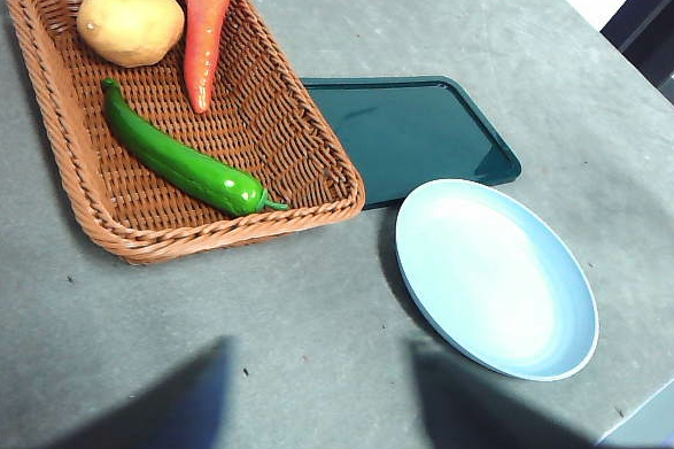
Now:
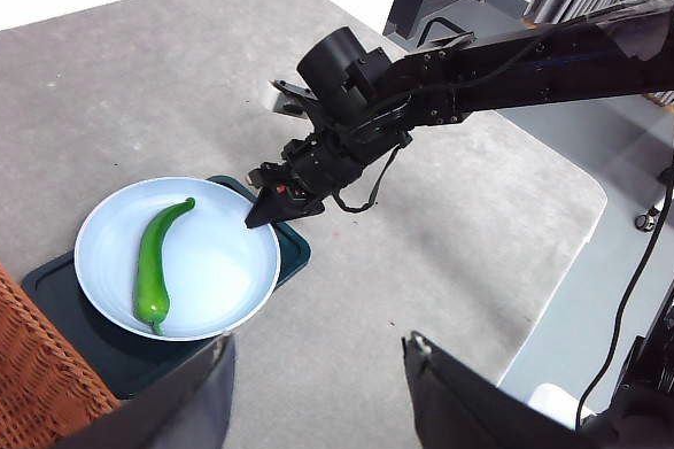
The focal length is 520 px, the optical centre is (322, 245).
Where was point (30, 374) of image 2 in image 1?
[273, 136]
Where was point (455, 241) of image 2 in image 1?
[660, 227]
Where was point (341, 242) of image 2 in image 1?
[549, 178]
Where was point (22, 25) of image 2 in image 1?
out of view
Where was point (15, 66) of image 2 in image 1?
out of view
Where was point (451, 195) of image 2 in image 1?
[660, 189]
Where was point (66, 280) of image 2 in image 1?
hidden
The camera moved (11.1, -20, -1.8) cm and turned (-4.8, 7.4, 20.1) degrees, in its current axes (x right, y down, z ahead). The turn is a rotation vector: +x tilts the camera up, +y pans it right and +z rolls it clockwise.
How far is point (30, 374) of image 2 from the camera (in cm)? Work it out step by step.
Match in image 1: (273, 136)
Lens distortion: small
Without the rotation = (273, 136) rotated by (4.8, -7.4, -20.1) degrees = (159, 124)
Shift in y = 124 − 374 = -250 px
Pixels from centre = 124 − 245 = -121 px
Depth = (focal length × move down − pixels from centre × move ahead) / shift = (520 × (-20) − (-121) × (-1.8)) / (-250) = (-10400 − 217.8) / (-250) = -10617.8 / (-250) = 42.5 cm
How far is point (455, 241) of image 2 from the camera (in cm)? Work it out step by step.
Match in image 1: (660, 227)
Lens distortion: small
Without the rotation = (660, 227) rotated by (4.8, -7.4, -20.1) degrees = (545, 89)
Shift in y = 89 − 241 = -152 px
Pixels from centre = 89 − 245 = -156 px
Depth = (focal length × move down − pixels from centre × move ahead) / shift = (520 × (-20) − (-156) × (-1.8)) / (-152) = (-10400 − 280.8) / (-152) = -10680.8 / (-152) = 70.3 cm
